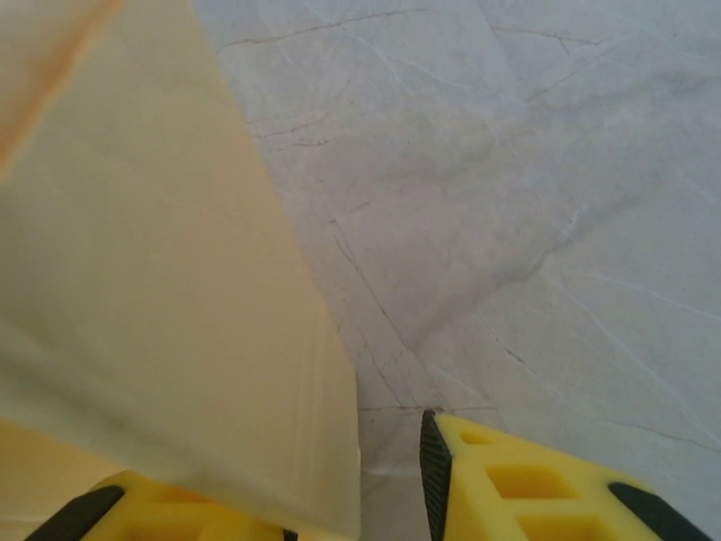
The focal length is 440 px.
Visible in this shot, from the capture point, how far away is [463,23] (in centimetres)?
12.1

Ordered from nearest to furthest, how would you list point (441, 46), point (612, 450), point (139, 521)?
point (139, 521) < point (612, 450) < point (441, 46)

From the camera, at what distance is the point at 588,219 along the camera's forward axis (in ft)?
0.353

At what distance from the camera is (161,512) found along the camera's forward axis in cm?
5.6

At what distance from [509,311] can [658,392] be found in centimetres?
3.7

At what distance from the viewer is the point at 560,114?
0.112m

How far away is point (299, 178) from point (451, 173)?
1.73 inches

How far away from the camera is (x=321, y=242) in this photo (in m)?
0.127

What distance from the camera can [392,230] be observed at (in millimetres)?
121

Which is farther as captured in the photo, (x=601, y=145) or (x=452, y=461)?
(x=601, y=145)

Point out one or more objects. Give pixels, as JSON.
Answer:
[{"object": "tilted panel", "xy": [147, 282]}]

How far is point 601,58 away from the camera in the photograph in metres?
0.110

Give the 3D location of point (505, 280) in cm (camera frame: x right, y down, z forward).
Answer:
(3.8, 0.2, 11.2)

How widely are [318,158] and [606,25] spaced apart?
8.2cm

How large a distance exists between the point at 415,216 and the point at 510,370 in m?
0.046

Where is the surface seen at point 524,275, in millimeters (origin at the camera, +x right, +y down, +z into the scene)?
(42, 1, 111)

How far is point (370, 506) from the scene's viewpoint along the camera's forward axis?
0.116 meters

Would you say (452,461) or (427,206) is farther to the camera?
(427,206)
